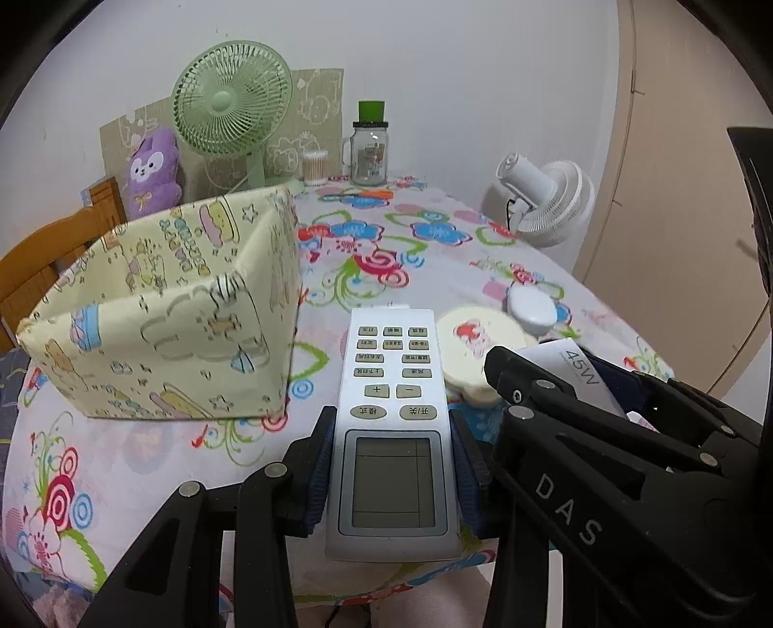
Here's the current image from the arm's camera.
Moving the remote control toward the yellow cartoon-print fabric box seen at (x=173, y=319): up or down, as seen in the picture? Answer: up
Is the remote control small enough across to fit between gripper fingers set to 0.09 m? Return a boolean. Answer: True
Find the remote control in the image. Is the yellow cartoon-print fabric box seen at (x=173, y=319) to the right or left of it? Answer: left
